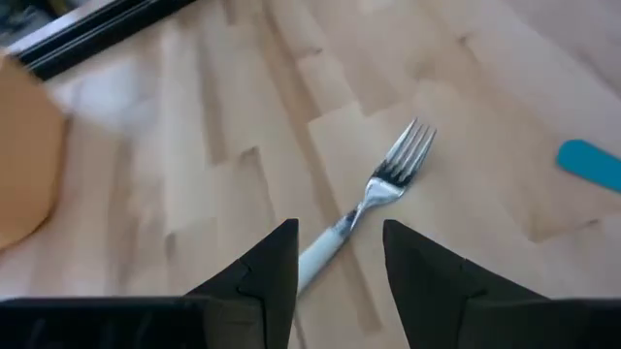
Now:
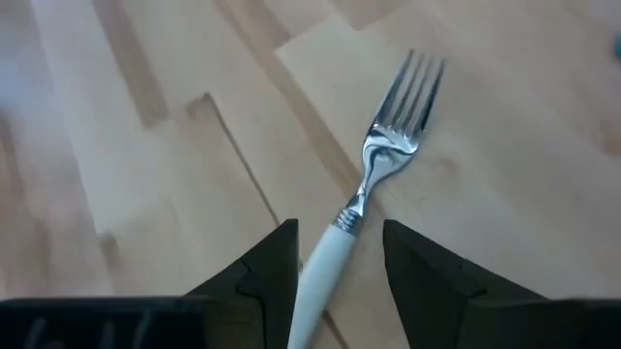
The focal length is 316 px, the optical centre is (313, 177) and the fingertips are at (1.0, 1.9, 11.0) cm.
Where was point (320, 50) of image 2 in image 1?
[338, 127]
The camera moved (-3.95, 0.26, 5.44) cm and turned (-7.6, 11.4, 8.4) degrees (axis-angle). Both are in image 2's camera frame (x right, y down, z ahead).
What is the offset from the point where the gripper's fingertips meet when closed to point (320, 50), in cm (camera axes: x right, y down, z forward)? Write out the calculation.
In image 1: (338, 127)
Lens distortion: small
Corrected for the turn = (338, 127) rotated by (7.6, -11.4, -8.4) degrees = (264, 84)
Parallax in x = 264 - 320 = -56 px
Pixels from centre = 264 - 313 = -49 px
Depth = (focal length × move right - pixels from centre × move ahead) / parallax = (316 × (-3.95) - (-49) × 5.44) / (-56) = (-1248.2 - (-266.56)) / (-56) = -981.64 / (-56) = 17.5 cm
Right of the camera = (x - centre x) × depth / focal length = (320 - 313) × 17.5 / 316 = 0.4 cm
Down from the camera = (y - centre y) × depth / focal length = (50 - 177) × 17.5 / 316 = -7.0 cm
Offset = (right, down, depth) - fingertips = (0.4, -7.0, 17.5) - (1.0, 1.9, 11.0) = (-0.6, -8.9, 6.5) cm
If I closed now, would that point be between the fingertips? no
